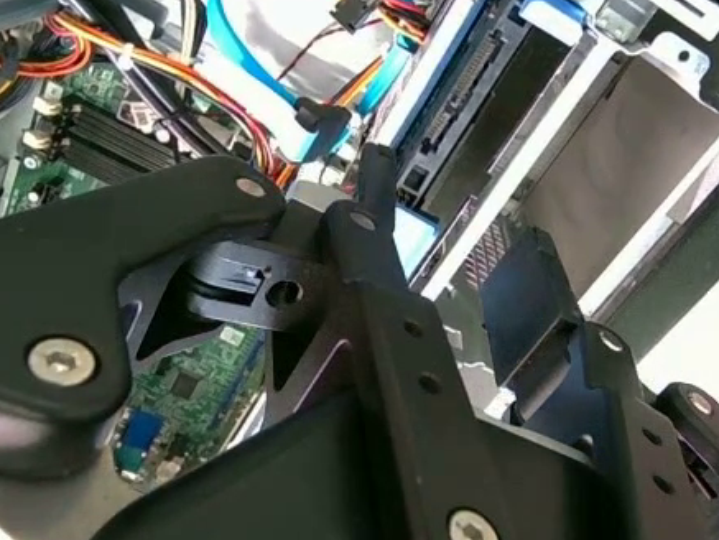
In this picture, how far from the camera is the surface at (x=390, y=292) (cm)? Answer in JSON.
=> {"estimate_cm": 9.5}
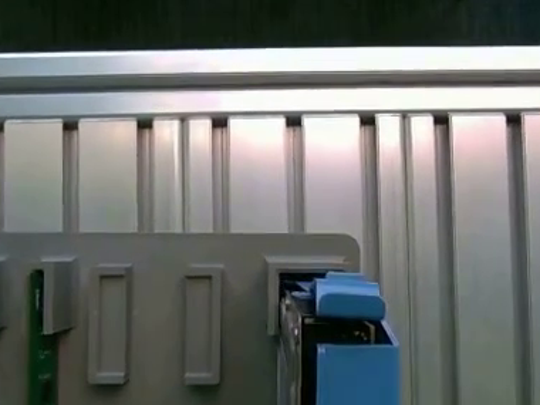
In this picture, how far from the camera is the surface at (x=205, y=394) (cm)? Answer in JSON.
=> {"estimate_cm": 28.1}
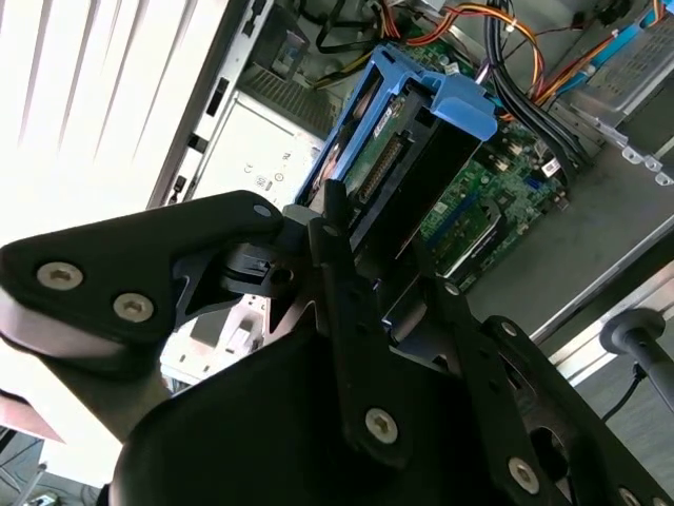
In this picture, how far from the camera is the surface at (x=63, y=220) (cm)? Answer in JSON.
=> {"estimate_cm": 52.2}
